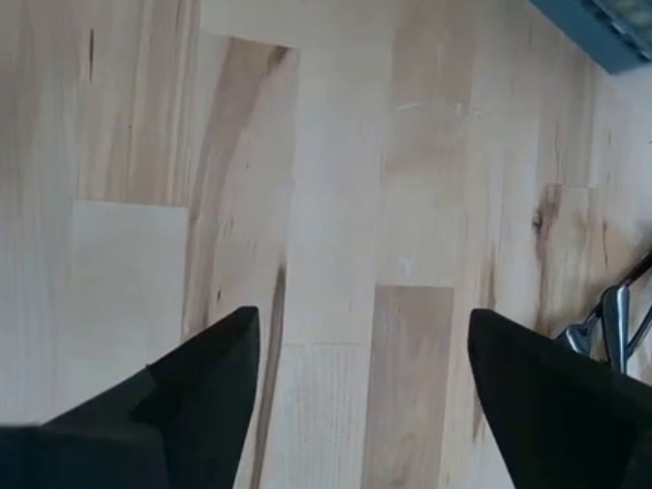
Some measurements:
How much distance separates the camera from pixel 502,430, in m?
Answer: 0.092 m
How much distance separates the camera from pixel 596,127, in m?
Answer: 0.266 m
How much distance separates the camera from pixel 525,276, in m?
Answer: 0.258 m
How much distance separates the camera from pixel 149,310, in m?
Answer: 0.198 m
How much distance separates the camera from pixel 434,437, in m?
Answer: 0.246 m
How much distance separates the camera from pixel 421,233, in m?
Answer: 0.236 m
